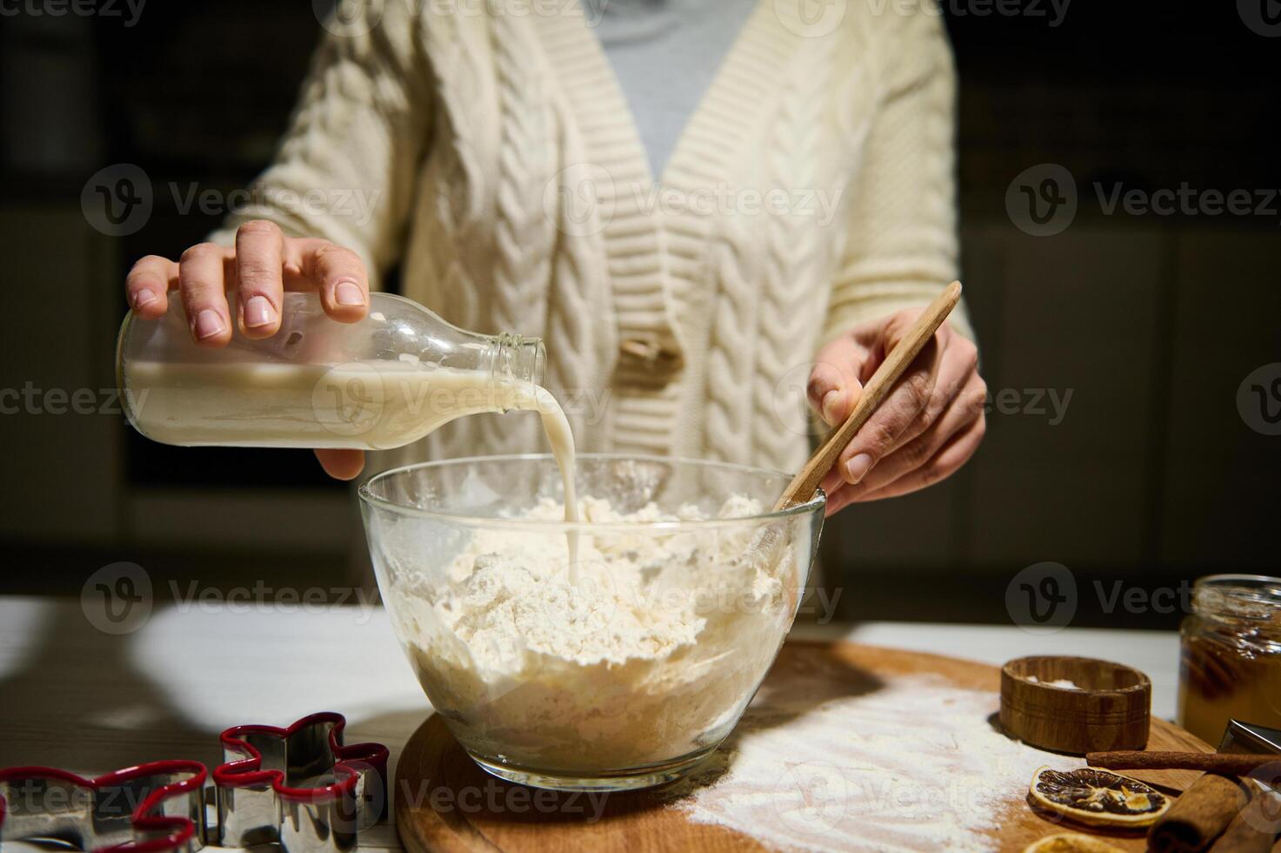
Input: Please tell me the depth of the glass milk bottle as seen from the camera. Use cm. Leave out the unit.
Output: 66.3
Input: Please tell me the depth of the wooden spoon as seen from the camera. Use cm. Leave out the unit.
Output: 70.6
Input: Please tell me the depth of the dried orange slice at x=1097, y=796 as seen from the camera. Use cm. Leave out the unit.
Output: 62.5
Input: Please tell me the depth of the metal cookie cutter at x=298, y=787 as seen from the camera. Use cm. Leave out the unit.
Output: 64.1
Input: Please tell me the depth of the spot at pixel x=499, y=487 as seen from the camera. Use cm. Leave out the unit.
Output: 77.3
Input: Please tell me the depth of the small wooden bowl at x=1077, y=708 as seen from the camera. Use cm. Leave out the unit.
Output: 69.1
